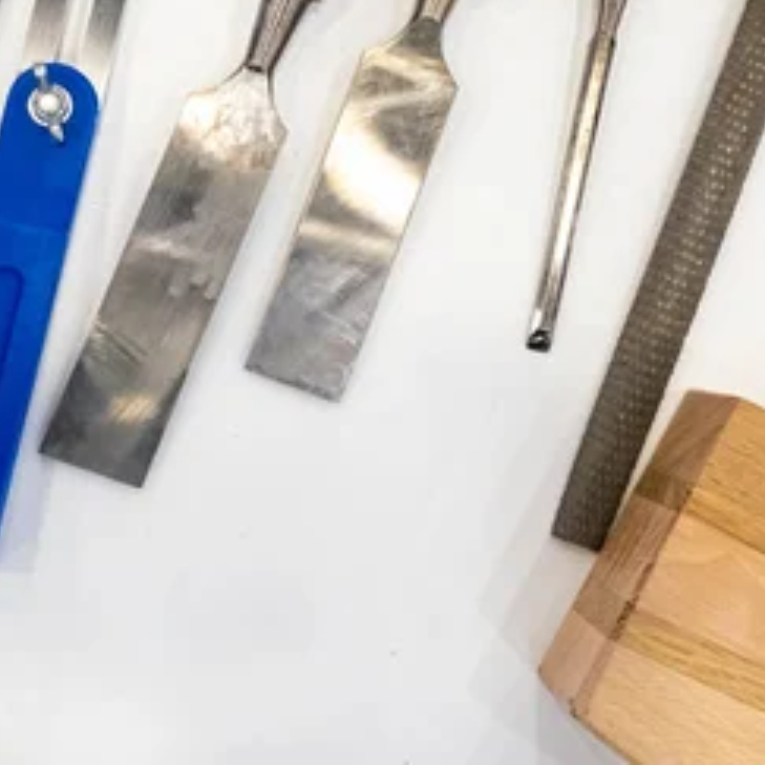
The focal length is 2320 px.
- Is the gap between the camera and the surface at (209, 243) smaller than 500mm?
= No.
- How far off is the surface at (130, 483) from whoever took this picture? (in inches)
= 32.8
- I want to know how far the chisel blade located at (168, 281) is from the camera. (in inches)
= 32.9
